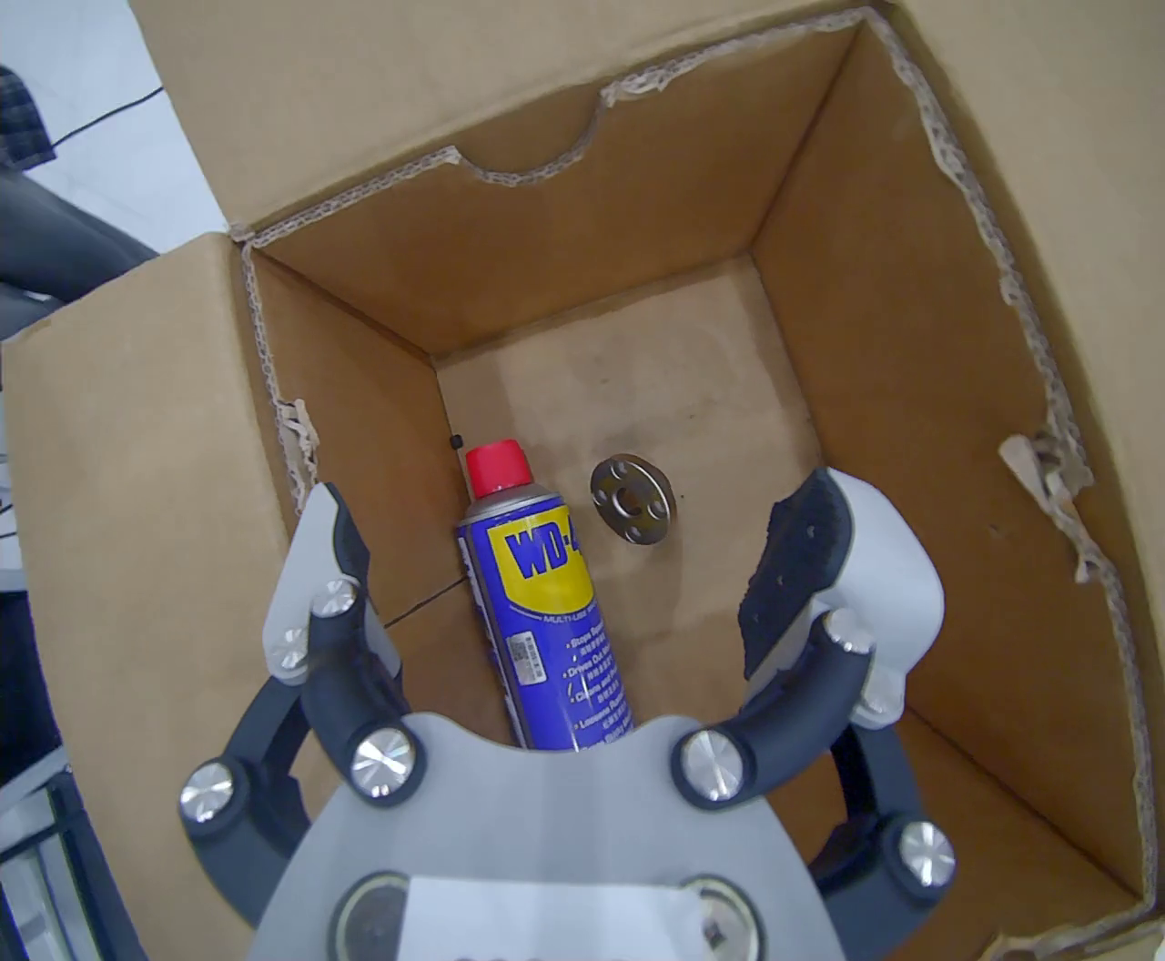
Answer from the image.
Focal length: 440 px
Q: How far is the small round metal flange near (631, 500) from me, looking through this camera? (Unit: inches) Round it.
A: 10
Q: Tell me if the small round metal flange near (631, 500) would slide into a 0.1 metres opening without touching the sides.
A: Yes.
